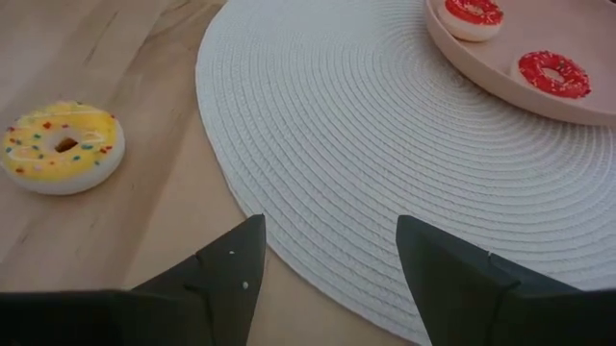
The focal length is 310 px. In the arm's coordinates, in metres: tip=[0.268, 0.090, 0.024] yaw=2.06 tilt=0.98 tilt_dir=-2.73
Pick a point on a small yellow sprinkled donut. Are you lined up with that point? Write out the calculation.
Small yellow sprinkled donut: pixel (63, 142)
Going straight down, the gripper lands at: (321, 264)
Offset right in the picture: about -0.123 m
Offset up in the picture: about 0.048 m
Picture right, in the arm's axes = (cos(yaw), sin(yaw)) = (cos(2.06), sin(2.06)) = (-0.470, 0.883)
Picture up, in the arm's axes = (-sin(yaw), cos(yaw)) = (-0.883, -0.470)
Move = offset right * picture right + offset up * picture up = -0.123 * (-0.470, 0.883) + 0.048 * (-0.883, -0.470) = (0.015, -0.131) m
Target = tip + move = (0.268, 0.090) + (0.015, -0.131) = (0.283, -0.041) m
Length of the move = sqrt(0.015^2 + (-0.131)^2) = 0.132 m
Lined up (within 0.02 m)? 0.132 >= 0.02, so no
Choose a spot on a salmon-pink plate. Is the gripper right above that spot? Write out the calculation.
Salmon-pink plate: pixel (563, 27)
Going straight down, the gripper lands at: (321, 264)
Offset right in the picture: about 0.223 m
Offset up in the picture: about 0.220 m
Picture right, in the arm's axes = (cos(yaw), sin(yaw)) = (cos(2.06), sin(2.06)) = (-0.470, 0.883)
Picture up, in the arm's axes = (-sin(yaw), cos(yaw)) = (-0.883, -0.470)
Move = offset right * picture right + offset up * picture up = 0.223 * (-0.470, 0.883) + 0.220 * (-0.883, -0.470) = (-0.299, 0.094) m
Target = tip + move = (0.268, 0.090) + (-0.299, 0.094) = (-0.031, 0.184) m
Length of the move = sqrt((-0.299)^2 + 0.094^2) = 0.313 m
Lined up (within 0.02 m)? 0.313 >= 0.02, so no
